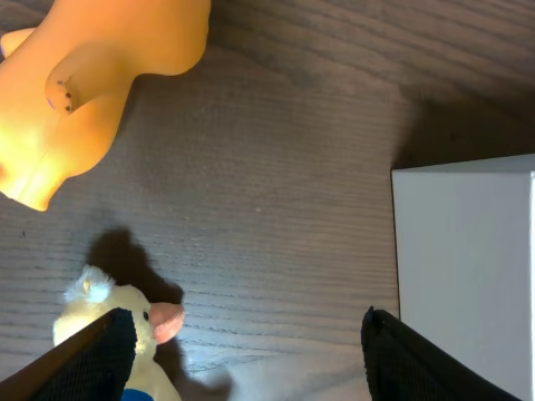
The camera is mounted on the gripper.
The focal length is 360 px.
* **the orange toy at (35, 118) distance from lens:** 14.7 centimetres
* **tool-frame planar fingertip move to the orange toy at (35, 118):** left 8.5 centimetres; up 3.8 centimetres
